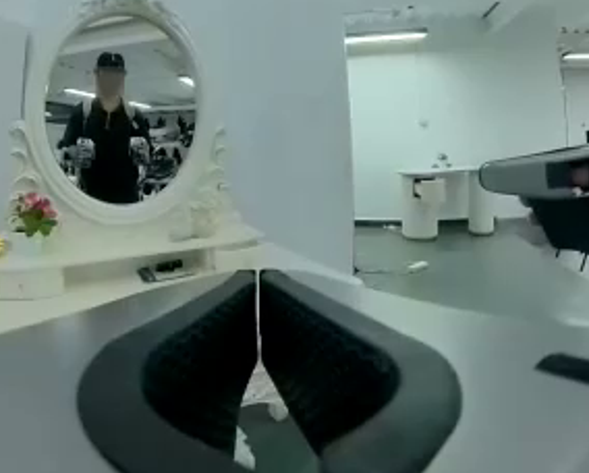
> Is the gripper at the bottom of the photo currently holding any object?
No, the gripper does not appear to be holding anything.
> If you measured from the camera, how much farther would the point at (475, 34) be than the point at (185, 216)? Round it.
7 feet.
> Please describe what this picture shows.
The picture shows a view past a pair of dark gripper jaws towards a dressing table with an ornate oval mirror, in which a person wearing a cap and dark clothing is reflected, with another room area and a pale table to the right.
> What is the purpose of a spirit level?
A spirit level is used to check whether a surface is perfectly horizontal or vertical.
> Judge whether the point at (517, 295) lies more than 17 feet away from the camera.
No.
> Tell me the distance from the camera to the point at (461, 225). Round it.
13 feet.
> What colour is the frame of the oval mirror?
The frame of the oval mirror is white.
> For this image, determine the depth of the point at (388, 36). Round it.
10 feet.
